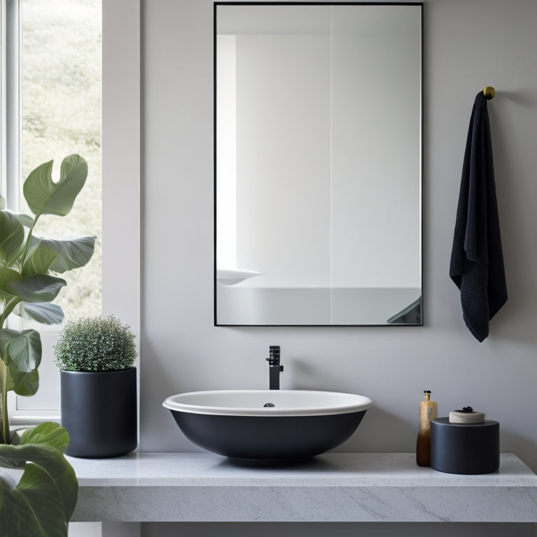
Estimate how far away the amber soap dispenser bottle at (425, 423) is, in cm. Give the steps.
Edges: (430, 390), (423, 466)
Actual size ≈ 23.8 cm
Size in pixels = √((430 − 423)² + (466 − 390)²) = 76 px
Focal length ≈ 630 px
Distance = focal length × actual size ÷ size in pixels = 630 × 23.8 ÷ 76 = 197.3 cm
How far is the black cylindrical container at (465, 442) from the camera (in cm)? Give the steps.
Edges: (430, 446), (499, 446)
Actual size ≈ 20.1 cm
Size in pixels = 499 − 430 = 69 px
Distance = focal length × actual size ÷ size in pixels = 630 × 20.1 ÷ 69 = 183.5 cm
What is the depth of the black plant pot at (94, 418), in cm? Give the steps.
Edges: (99, 372), (99, 458)
Actual size ≈ 26.5 cm
Size in pixels = 458 − 372 = 86 px
Distance = focal length × actual size ÷ size in pixels = 630 × 26.5 ÷ 86 = 194.1 cm
